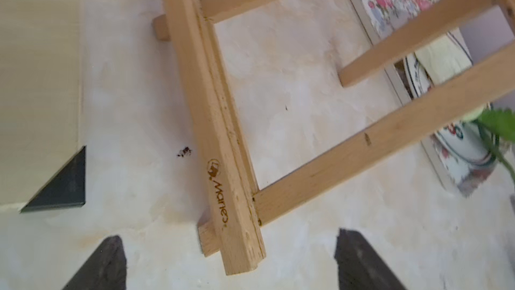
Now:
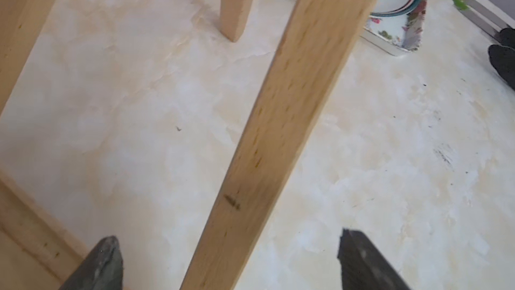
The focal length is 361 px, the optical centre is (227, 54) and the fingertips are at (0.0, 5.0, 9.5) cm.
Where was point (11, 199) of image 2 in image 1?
[221, 60]
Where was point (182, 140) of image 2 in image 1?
[285, 117]
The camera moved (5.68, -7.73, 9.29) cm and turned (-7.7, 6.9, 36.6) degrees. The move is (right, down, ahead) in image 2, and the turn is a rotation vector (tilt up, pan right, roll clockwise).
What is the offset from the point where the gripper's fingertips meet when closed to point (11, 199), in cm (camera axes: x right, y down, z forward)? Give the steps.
In image 1: (221, 60)
Lens distortion: small
Without the rotation = (221, 60) rotated by (7.7, -6.9, -36.6) degrees = (170, 30)
Disparity in y = 30 - 199 = -169 px
Pixels from centre = 30 - 54 = -24 px
Depth = (focal length * move down - pixels from centre * move ahead) / disparity = (361 * (-7.73) - (-24) * 9.29) / (-169) = (-2790.53 - (-222.96)) / (-169) = -2567.57 / (-169) = 15.2 cm
Right of the camera ≈ -9.1 cm
Down from the camera ≈ 5.7 cm
Offset = (right, down, depth) - fingertips = (-9.1, 5.7, 15.2) - (0.0, 5.0, 9.5) = (-9.1, 0.7, 5.7) cm
Is that point where the fingertips would close? no
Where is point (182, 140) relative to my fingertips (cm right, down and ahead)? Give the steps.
In image 1: (285, 117)
Lens distortion: small
Without the rotation = (285, 117) rotated by (7.7, -6.9, -36.6) degrees = (254, 38)
Disparity in y = 38 - 140 = -102 px
Pixels from centre = 38 - 54 = -16 px
Depth = (focal length * move down - pixels from centre * move ahead) / disparity = (361 * (-7.73) - (-16) * 9.29) / (-102) = (-2790.53 - (-148.64)) / (-102) = -2641.89 / (-102) = 25.9 cm
Right of the camera ≈ -3.2 cm
Down from the camera ≈ 5.8 cm
Offset = (right, down, depth) - fingertips = (-3.2, 5.8, 25.9) - (0.0, 5.0, 9.5) = (-3.2, 0.8, 16.4) cm
Is that point where the fingertips would close? no
